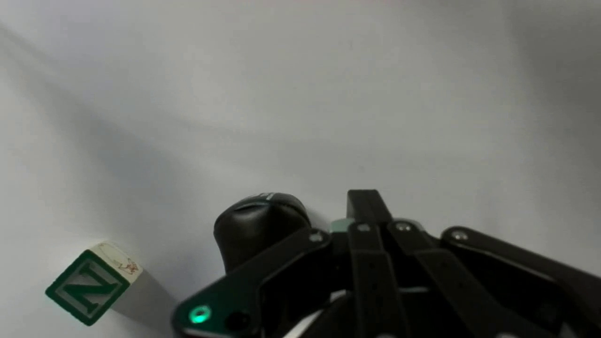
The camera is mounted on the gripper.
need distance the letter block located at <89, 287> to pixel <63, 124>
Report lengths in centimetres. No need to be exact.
10
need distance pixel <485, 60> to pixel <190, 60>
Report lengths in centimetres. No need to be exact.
23
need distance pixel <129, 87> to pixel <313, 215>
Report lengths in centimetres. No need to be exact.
14
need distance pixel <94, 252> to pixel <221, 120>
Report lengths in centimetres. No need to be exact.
10
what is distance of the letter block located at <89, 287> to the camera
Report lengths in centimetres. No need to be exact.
18
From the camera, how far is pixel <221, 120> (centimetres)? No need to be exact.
23
